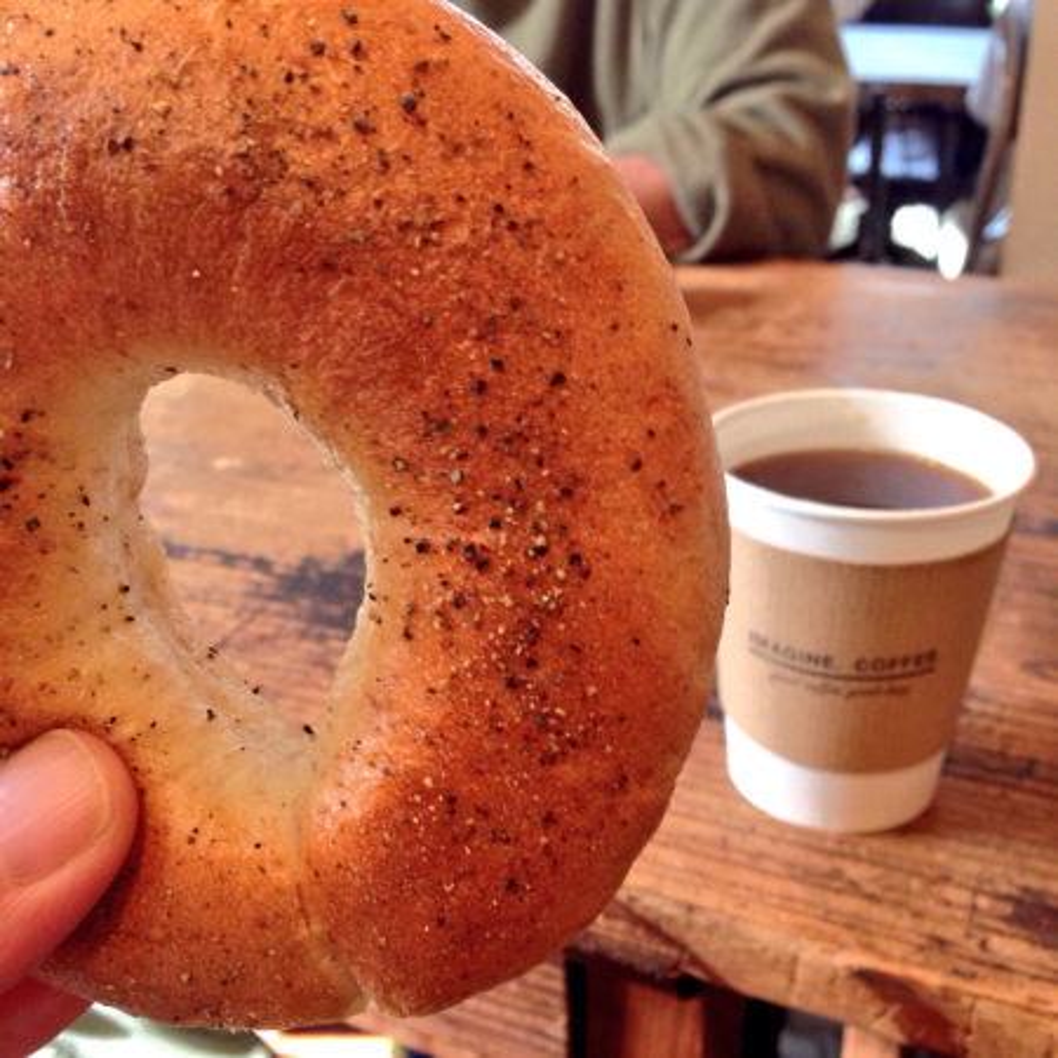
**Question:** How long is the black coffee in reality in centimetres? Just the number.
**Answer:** 6.8

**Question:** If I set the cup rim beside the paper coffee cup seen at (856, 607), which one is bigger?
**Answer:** paper coffee cup

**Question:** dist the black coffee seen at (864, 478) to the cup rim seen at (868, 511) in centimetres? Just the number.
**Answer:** 4.4

